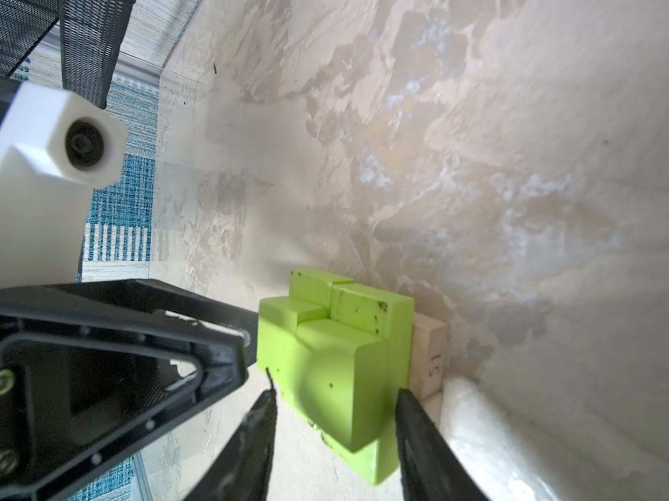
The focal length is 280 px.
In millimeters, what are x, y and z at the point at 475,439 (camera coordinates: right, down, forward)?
(50, 63, 100)

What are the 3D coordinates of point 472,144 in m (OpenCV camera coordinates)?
(0.051, -0.037, 0.103)

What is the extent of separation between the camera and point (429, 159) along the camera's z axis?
0.381ft

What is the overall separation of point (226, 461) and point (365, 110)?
142mm

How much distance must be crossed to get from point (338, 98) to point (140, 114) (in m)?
0.63

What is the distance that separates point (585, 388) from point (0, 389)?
0.17 meters

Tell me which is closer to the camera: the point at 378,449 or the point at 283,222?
the point at 378,449

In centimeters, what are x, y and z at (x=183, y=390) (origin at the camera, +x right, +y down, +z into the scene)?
(-4.9, 4.2, 9.2)

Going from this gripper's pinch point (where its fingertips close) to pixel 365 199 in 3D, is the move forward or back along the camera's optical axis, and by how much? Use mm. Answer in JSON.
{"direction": "forward", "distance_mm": 47}

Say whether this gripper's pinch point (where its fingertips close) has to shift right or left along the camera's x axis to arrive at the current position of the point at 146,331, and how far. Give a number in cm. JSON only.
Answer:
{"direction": "left", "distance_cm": 5.9}

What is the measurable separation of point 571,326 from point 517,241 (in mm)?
27

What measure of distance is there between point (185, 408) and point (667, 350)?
13.3cm

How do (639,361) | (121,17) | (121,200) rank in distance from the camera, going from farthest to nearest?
(121,200) > (121,17) > (639,361)

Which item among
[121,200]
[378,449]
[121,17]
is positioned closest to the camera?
[378,449]

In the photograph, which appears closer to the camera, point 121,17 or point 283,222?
point 283,222

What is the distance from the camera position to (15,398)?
3.35 inches

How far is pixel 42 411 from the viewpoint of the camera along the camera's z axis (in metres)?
0.09

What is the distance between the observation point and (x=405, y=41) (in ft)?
0.41

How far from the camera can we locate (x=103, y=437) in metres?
0.09

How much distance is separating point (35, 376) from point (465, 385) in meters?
0.14

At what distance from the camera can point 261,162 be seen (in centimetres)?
22.5

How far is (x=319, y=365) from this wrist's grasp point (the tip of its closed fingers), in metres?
0.01

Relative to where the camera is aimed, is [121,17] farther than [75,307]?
Yes

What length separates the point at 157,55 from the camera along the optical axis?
534 millimetres

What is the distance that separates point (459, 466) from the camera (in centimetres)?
6.4

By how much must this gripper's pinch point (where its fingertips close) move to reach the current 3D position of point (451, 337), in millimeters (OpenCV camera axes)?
(45, -19, 13)

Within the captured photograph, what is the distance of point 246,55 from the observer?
0.25 meters
